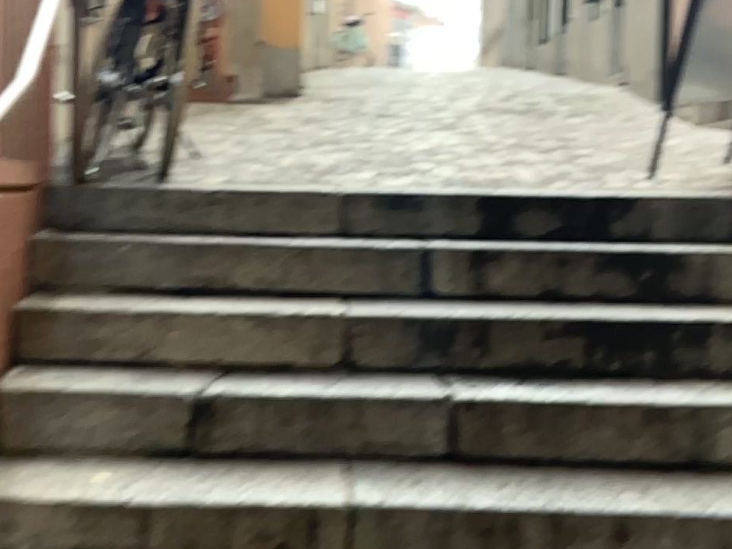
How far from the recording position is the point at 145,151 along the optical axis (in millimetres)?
4404

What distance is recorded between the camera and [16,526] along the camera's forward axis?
2675 millimetres

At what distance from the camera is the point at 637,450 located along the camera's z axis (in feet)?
10.2

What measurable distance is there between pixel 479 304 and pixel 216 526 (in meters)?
1.18

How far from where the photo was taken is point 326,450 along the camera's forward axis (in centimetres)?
302

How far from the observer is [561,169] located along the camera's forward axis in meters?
4.75

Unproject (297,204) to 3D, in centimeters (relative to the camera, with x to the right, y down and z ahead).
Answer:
(-21, -22, 392)

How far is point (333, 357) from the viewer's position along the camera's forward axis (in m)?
3.34

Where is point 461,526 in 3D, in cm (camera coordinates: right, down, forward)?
(20, 55, 277)

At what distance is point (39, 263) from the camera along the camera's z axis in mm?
3656

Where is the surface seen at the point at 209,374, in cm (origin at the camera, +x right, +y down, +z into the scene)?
(-41, 26, 325)

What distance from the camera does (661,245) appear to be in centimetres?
391

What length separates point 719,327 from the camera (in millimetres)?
3497
